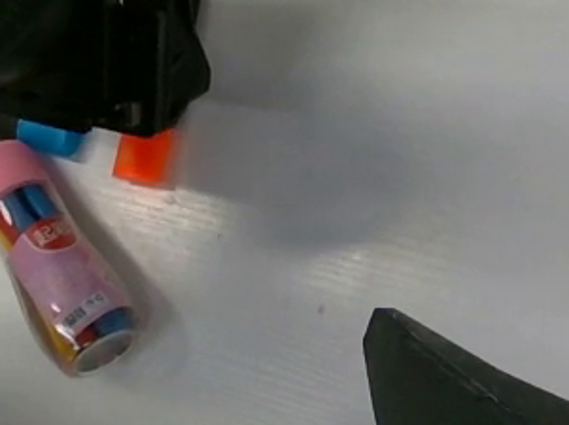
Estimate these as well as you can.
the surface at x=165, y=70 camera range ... 28.8cm
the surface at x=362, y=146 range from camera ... 34.1cm
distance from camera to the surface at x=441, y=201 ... 32.7cm
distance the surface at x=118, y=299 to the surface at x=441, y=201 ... 14.9cm
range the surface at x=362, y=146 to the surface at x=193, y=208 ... 8.5cm
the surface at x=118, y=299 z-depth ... 33.3cm
